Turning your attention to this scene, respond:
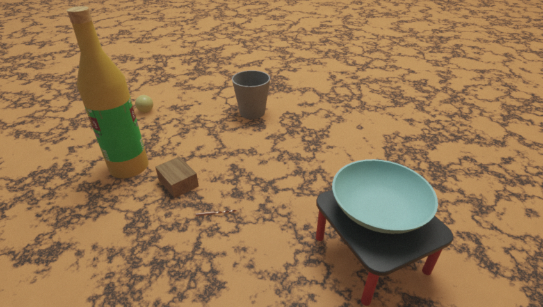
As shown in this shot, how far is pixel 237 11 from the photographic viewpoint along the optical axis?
159.9 centimetres

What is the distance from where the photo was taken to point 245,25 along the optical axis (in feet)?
4.664

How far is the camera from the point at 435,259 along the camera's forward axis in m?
0.471

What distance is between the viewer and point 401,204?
18.97 inches

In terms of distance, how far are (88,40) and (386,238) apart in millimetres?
519

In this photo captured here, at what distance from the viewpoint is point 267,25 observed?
1421mm

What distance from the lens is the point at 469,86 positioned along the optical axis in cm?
97.2

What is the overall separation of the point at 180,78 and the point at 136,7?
885 millimetres

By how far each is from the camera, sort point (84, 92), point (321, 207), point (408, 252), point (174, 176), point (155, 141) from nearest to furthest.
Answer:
point (408, 252), point (321, 207), point (84, 92), point (174, 176), point (155, 141)

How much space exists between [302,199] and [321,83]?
1.569 feet

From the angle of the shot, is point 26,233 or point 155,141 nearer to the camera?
point 26,233

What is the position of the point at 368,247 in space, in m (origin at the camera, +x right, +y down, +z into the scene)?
(0.121, 0.117, 0.429)

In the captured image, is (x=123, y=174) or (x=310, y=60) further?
(x=310, y=60)

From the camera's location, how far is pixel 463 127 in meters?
0.803

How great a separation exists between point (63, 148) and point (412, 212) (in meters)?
0.701

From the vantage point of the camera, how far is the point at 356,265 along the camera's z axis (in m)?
0.506

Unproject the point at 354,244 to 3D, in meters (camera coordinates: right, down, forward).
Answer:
(0.104, 0.115, 0.433)

